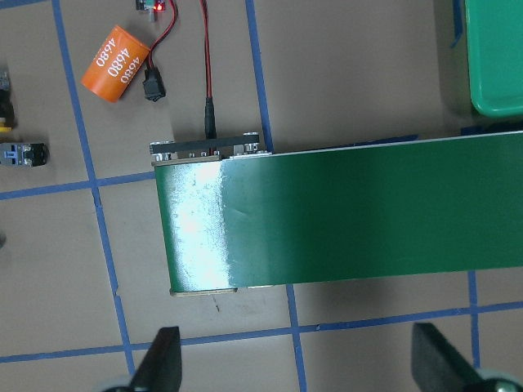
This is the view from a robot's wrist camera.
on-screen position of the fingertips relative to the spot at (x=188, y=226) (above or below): below
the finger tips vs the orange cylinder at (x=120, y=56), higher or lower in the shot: lower
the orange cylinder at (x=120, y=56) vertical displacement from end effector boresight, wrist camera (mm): up by 187
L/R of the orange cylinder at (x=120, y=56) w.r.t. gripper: left
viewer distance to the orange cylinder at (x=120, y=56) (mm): 437
